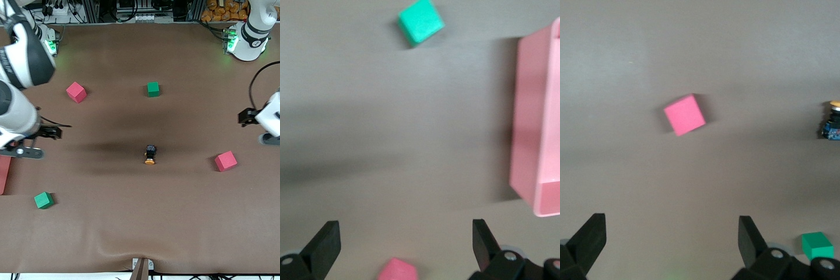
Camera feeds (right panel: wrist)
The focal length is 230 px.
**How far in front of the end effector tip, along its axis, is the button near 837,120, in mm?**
The button near 837,120: 301 mm.

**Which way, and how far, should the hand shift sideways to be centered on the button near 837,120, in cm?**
31.6 cm to the right, more or less.

